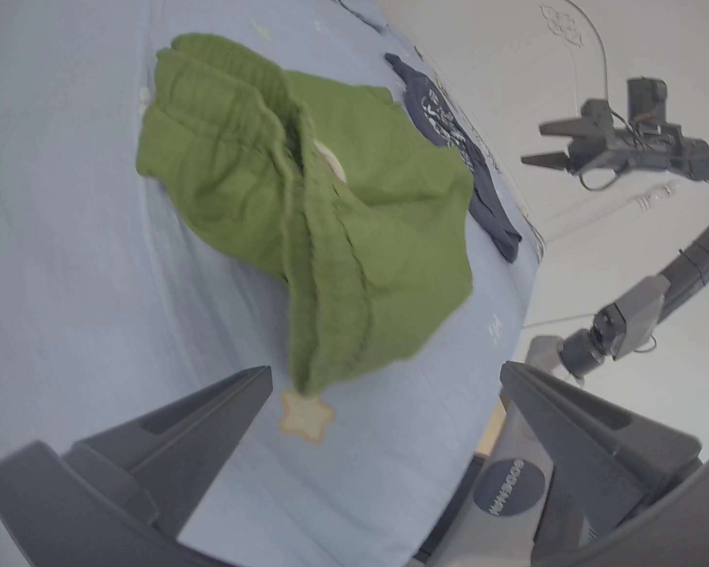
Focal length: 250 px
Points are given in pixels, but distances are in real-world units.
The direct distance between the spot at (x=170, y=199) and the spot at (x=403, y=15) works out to 55.3 in.
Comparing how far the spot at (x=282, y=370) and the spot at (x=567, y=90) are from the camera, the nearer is the spot at (x=282, y=370).
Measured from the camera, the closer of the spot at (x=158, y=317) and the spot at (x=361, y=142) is the spot at (x=158, y=317).
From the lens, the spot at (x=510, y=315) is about 15.9 in away.
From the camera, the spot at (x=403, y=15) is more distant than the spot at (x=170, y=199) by 25.1 in.
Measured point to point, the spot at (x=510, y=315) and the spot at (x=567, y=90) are 32.8 in apart.
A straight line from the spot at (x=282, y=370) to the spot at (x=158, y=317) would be 3.0 in long.
